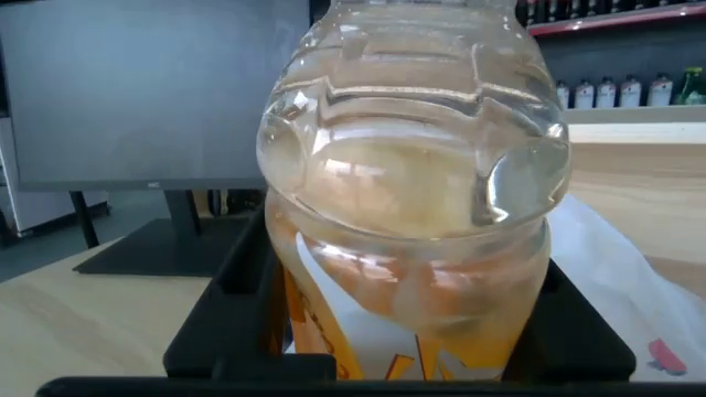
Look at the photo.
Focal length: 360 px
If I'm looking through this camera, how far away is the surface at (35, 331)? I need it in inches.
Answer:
Roughly 15.7 inches
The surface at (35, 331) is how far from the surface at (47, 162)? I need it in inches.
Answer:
Roughly 10.6 inches
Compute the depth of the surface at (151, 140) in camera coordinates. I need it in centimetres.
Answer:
Roughly 51.6 centimetres
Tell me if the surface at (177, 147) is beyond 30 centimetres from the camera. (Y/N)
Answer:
Y
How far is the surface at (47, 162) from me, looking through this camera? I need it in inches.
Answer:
Roughly 21.2 inches
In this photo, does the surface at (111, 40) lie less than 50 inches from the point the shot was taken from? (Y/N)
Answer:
Y
